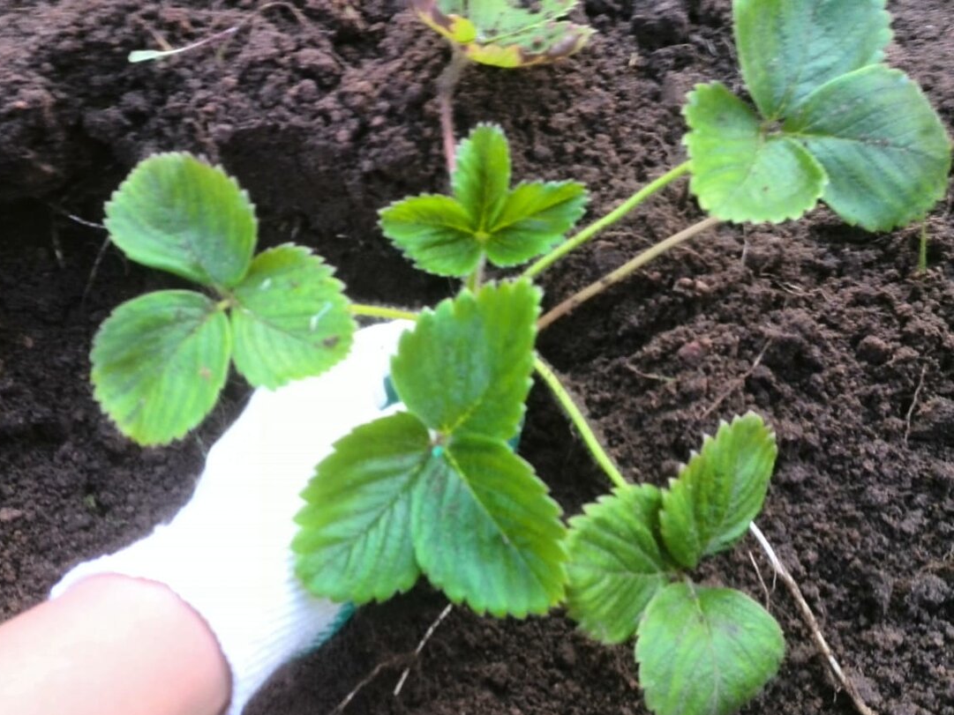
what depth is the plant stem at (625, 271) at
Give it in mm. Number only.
459
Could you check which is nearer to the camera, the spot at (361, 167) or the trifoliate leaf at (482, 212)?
trifoliate leaf at (482, 212)
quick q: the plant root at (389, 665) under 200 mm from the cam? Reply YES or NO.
NO.
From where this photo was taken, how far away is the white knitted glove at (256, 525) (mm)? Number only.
467
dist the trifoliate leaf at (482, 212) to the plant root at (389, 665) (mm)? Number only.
158
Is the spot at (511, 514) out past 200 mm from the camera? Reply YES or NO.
YES.
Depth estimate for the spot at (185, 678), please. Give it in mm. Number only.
454
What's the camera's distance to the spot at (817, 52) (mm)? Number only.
426
